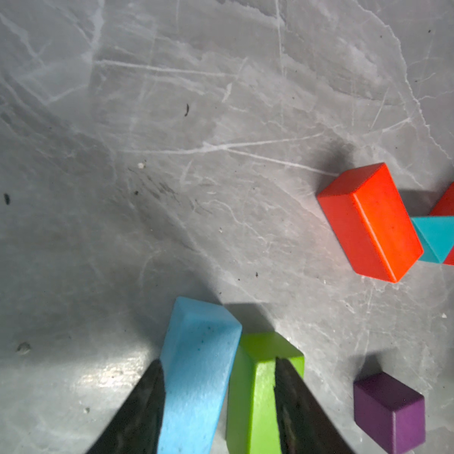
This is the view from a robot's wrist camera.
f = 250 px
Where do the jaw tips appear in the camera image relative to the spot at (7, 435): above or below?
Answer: above
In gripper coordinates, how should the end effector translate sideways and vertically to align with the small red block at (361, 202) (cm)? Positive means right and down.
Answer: (+7.2, -3.8)
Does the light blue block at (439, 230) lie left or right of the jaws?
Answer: right
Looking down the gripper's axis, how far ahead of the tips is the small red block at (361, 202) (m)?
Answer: 0.065
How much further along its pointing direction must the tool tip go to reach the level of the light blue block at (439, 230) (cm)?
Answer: 7.6
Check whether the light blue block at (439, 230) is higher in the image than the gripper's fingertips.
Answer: yes
